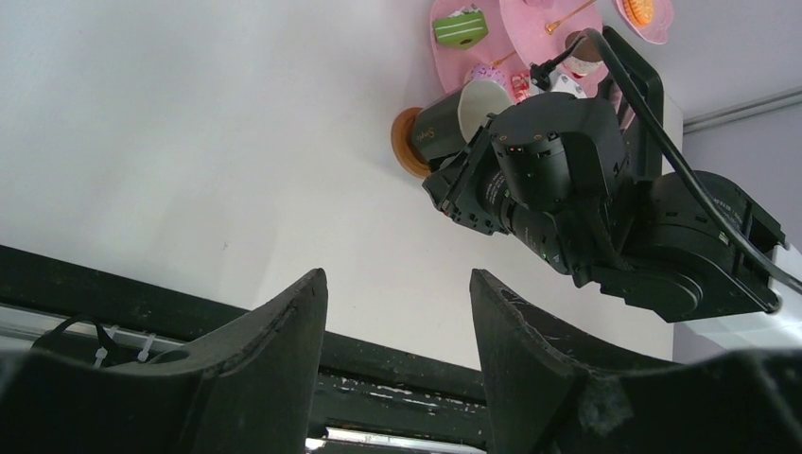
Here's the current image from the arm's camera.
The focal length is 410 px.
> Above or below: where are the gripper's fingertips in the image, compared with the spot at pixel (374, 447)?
above
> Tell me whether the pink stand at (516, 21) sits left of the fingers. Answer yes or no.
no
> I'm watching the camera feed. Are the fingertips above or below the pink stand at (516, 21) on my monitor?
below
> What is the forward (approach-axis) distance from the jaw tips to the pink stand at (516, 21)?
40.8 cm
